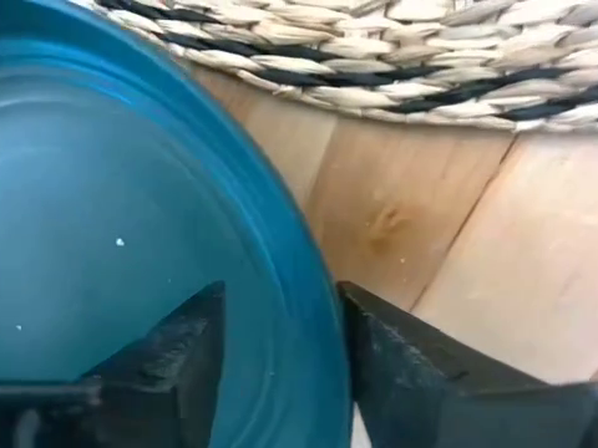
Horizontal side of the dark teal plate near column 61, row 192 where the fingertips appear: right
The displacement taking the dark teal plate near column 61, row 192 to the round woven straw placemat near column 505, row 64, expressed in the camera's left/right, up/down and forward/back, is 4.4 inches right, 1.0 inches up and 1.4 inches back.
